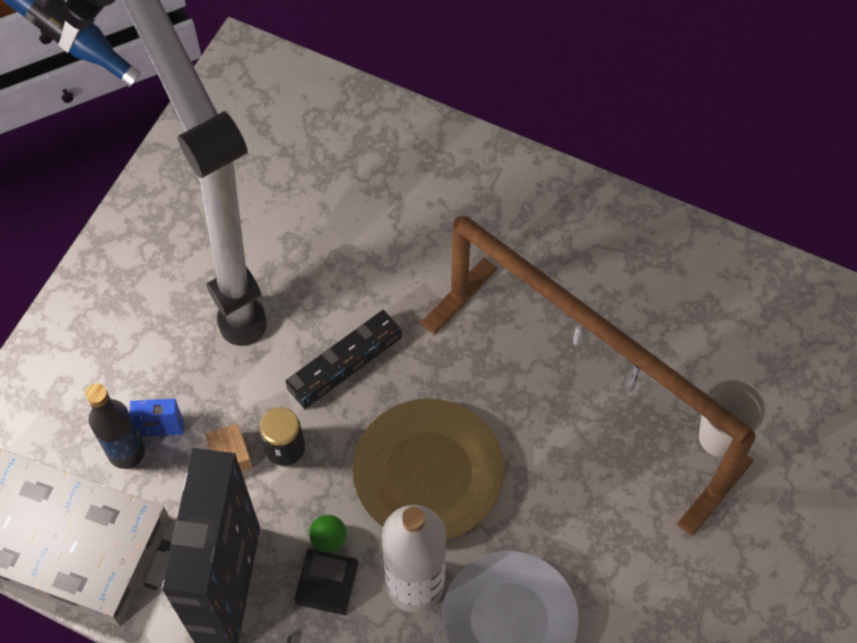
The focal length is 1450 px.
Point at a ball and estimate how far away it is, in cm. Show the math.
Position in the image: (328, 533)
Edge pixels: (314, 520), (340, 546)
Size in the image = √((340 − 314)² + (546 − 520)²) = 37 px
True size ≈ 5.5 cm
Distance from the camera = focal length × true size / size in the image = 1450 × 5.5 / 37 = 215.5 cm
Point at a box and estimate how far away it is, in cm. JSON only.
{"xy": [212, 548], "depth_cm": 187.2}
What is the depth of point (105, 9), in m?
3.037
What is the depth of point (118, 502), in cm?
217.8
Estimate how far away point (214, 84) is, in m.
2.579
